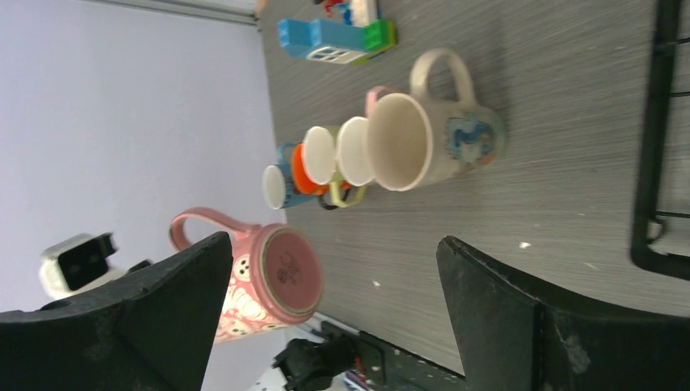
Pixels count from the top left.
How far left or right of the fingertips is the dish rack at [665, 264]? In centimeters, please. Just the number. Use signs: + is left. -23.1
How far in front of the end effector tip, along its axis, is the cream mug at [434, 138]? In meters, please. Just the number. 0.154
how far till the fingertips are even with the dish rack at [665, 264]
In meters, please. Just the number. 0.039
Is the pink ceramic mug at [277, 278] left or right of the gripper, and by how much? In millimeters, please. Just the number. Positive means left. 44
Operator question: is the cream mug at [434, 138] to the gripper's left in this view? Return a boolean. False
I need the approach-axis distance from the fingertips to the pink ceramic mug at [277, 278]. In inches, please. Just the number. 1.6
